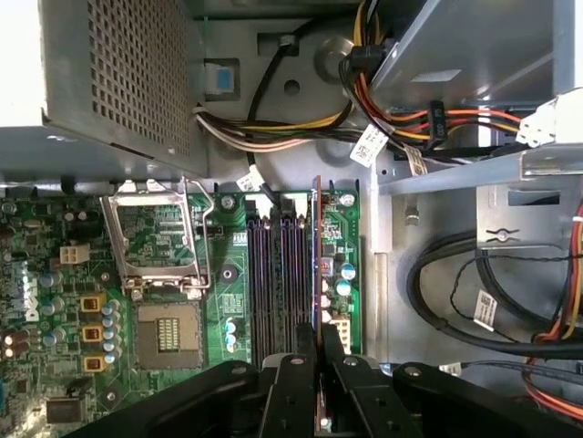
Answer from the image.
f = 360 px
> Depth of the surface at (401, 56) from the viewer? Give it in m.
around 0.138m
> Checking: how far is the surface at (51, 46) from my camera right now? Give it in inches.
around 3.0in
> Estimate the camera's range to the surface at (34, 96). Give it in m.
around 0.074m
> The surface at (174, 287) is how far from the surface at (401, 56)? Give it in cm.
around 17.3cm
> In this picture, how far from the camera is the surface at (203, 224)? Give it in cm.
around 20.6cm
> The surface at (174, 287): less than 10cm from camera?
no
